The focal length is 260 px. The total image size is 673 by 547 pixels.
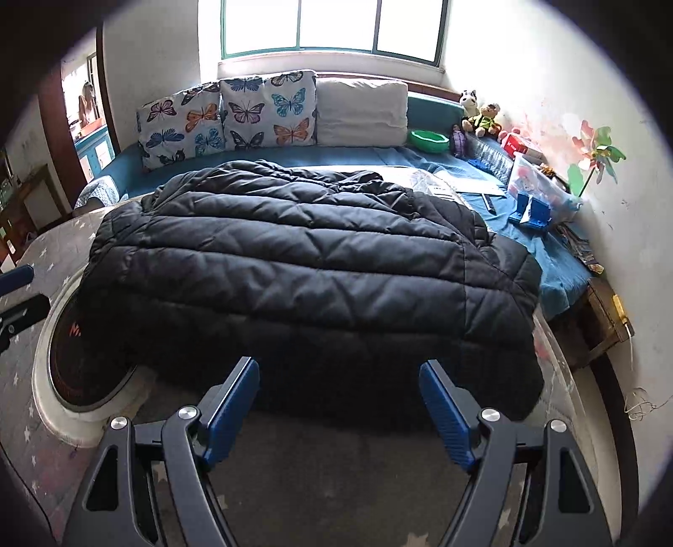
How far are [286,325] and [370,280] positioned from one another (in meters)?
0.056

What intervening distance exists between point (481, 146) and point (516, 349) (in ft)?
5.365

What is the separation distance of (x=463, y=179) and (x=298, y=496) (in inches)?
52.81

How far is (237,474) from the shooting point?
141 millimetres

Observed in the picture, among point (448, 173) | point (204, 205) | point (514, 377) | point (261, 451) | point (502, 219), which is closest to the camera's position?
point (514, 377)

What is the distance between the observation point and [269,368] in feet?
0.452

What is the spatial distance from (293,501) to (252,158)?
4.664ft

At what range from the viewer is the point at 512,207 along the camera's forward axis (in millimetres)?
952

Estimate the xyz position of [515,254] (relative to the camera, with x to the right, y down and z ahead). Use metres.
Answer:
(0.146, -0.028, 0.179)

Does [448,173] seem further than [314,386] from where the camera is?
Yes

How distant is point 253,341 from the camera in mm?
136

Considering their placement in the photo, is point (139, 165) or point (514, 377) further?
point (139, 165)

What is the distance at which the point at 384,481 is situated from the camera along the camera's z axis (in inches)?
5.73

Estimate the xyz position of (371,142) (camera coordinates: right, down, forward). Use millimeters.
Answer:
(193, -854, 1347)

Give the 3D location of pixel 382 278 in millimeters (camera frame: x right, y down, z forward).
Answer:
(27, -6, 157)

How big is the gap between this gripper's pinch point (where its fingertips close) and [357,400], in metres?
0.033

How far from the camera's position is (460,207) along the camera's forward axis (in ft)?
0.740

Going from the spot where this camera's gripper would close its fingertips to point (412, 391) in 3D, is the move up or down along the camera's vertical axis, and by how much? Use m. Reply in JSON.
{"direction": "down", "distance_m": 0.022}

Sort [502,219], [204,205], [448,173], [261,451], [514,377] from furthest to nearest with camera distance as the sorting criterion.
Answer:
1. [448,173]
2. [502,219]
3. [204,205]
4. [261,451]
5. [514,377]

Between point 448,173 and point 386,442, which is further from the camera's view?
point 448,173

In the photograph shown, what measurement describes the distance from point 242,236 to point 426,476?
0.220 metres

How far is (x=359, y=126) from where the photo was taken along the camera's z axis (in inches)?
50.77

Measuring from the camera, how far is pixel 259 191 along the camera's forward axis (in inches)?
8.69

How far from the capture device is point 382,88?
46.12 inches

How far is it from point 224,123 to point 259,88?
0.284 meters

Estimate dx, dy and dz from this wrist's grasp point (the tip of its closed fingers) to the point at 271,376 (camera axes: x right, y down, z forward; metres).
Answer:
(-0.039, 0.013, 0.010)

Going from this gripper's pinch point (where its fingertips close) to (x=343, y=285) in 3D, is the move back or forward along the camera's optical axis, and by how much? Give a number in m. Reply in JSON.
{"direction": "forward", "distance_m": 0.022}
